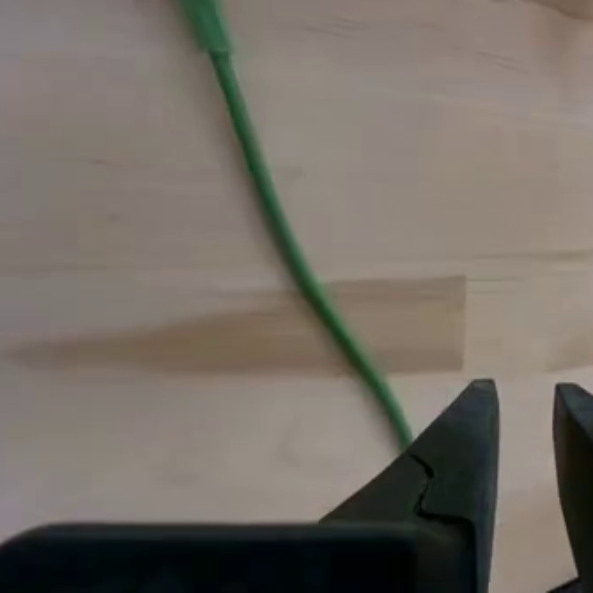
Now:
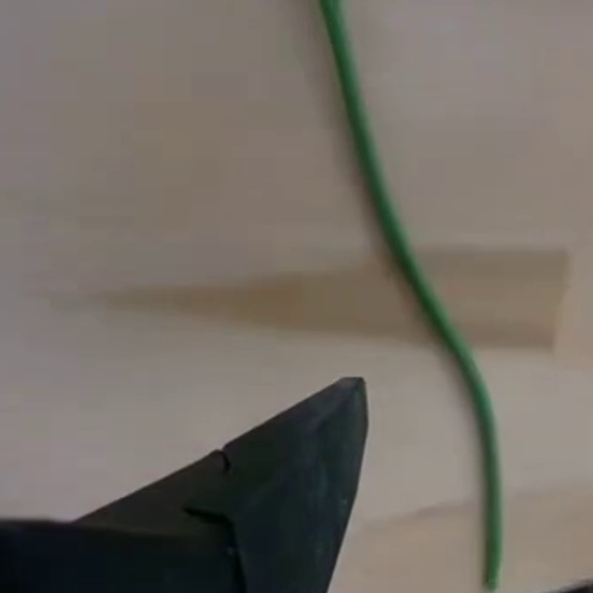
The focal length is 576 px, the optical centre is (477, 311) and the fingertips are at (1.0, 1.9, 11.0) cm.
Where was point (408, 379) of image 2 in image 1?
[328, 412]
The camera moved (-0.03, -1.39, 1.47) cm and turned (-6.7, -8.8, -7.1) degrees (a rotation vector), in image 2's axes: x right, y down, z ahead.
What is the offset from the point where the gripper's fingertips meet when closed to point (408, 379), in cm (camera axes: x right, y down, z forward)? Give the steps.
Match in image 1: (328, 412)
Lens distortion: small
Without the rotation = (328, 412) rotated by (6.7, 8.8, 7.1) degrees = (414, 329)
Disparity in y = 329 - 379 = -50 px
Pixels from centre = 329 - 311 = 18 px
Depth = (focal length * move down - pixels from centre * move ahead) / disparity = (576 * (-1.39) - 18 * 1.47) / (-50) = (-800.64 - 26.46) / (-50) = -827.1 / (-50) = 16.5 cm
Right of the camera = (x - centre x) * depth / focal length = (408 - 477) * 16.5 / 576 = -2.0 cm
Down from the camera = (y - centre y) * depth / focal length = (379 - 311) * 16.5 / 576 = 1.9 cm
From the fingertips = (right, down, depth) - fingertips = (-2.0, 1.9, 16.5) - (1.0, 1.9, 11.0) = (-3.0, 0.0, 5.5) cm
Is that point where the fingertips would close? no
